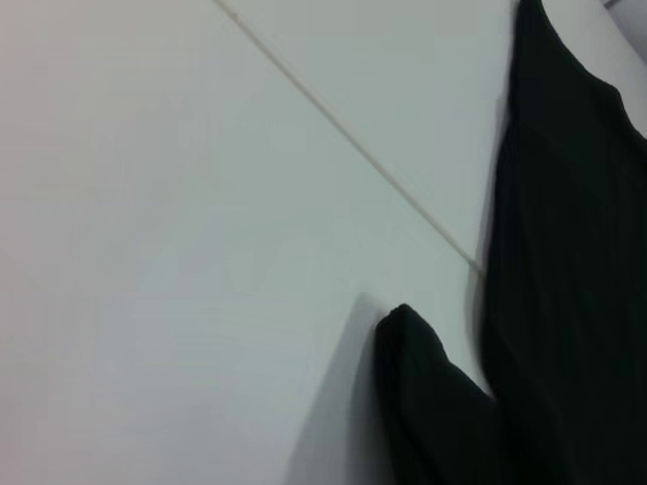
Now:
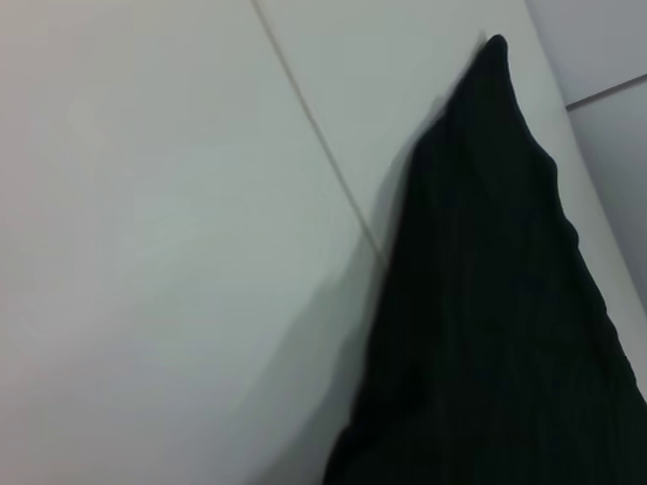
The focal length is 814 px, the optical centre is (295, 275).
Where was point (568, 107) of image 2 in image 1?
[607, 5]
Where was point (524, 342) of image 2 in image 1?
[640, 293]
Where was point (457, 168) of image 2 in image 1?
[536, 159]
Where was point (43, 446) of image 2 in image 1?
out of view
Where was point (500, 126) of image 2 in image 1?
[558, 85]
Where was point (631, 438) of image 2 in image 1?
out of view
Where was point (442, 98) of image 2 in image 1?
[501, 91]
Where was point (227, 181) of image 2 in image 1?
[377, 305]
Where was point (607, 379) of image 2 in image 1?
out of view
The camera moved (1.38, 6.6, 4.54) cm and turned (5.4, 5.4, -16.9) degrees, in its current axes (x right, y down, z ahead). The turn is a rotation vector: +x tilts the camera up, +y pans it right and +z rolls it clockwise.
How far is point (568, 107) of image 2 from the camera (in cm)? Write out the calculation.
Match in image 1: (607, 5)
Lens distortion: small
Without the rotation = (607, 5) rotated by (-5.4, -5.4, 16.9) degrees = (567, 179)
Shift in y = 179 - 107 = 72 px
Pixels from centre = 179 - 275 = -96 px
Depth = (focal length * move down - pixels from centre * move ahead) / shift = (814 * 6.6 - (-96) * 4.54) / 72 = (5372.4 - (-435.84)) / 72 = 5808.24 / 72 = 80.7 cm
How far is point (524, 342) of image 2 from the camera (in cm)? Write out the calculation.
Match in image 1: (640, 293)
Lens distortion: small
Without the rotation = (640, 293) rotated by (-5.4, -5.4, 16.9) degrees = (527, 454)
Shift in y = 454 - 342 = 112 px
Pixels from centre = 454 - 275 = 179 px
Depth = (focal length * move down - pixels from centre * move ahead) / shift = (814 * 6.6 - 179 * 4.54) / 112 = (5372.4 - 812.66) / 112 = 4559.74 / 112 = 40.7 cm
